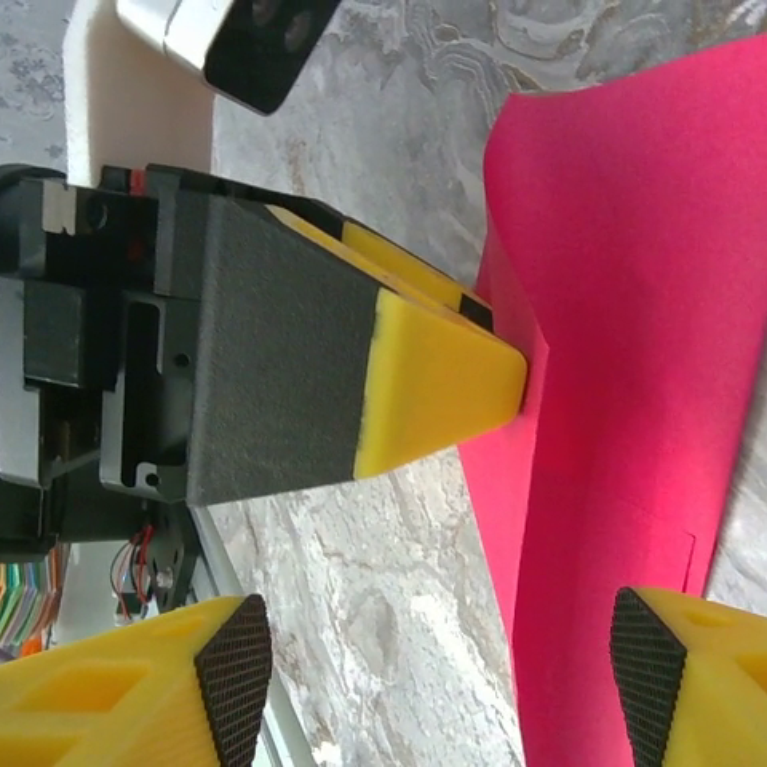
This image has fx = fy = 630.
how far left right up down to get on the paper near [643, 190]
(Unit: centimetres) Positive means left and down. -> [-4.8, -5.1]
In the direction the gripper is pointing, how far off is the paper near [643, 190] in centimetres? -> 8.1
